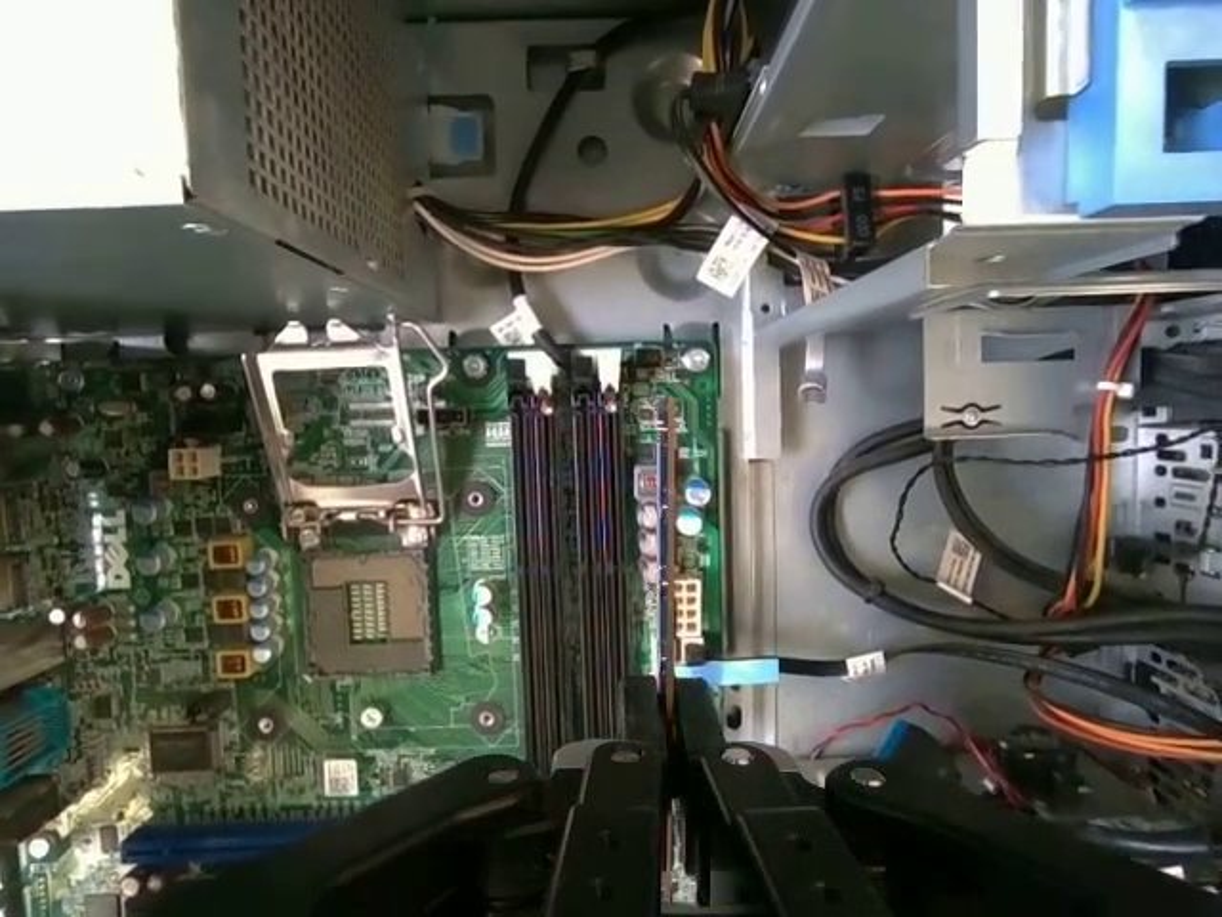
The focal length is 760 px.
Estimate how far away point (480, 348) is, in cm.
24.4
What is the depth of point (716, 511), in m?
0.250
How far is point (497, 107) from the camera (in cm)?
24.8
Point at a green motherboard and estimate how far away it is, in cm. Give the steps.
Location: (252, 677)
Endpoints: (64, 632), (720, 622)
Size in the image = sqrt((720 - 64)**2 + (632 - 622)**2) = 656 px
True size ~ 22.1 cm
Depth = focal length * true size / size in the image = 760 * 22.1 / 656 = 25.6 cm
